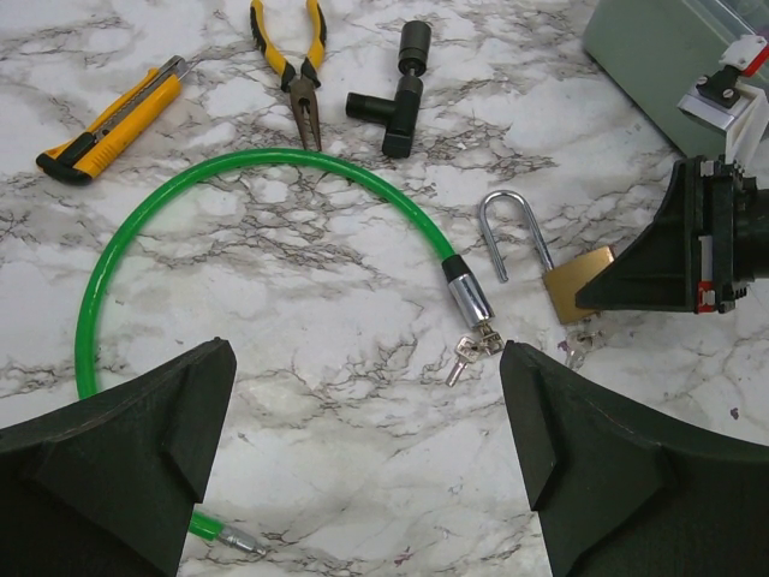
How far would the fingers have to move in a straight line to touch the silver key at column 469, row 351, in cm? 23.0
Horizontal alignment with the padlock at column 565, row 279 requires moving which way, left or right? right
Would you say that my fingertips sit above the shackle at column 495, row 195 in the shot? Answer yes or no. no
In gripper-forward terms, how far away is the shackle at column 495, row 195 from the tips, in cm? 24.9
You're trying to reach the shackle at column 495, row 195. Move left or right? right
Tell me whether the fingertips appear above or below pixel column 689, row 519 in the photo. above
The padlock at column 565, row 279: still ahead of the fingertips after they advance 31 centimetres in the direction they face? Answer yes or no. no
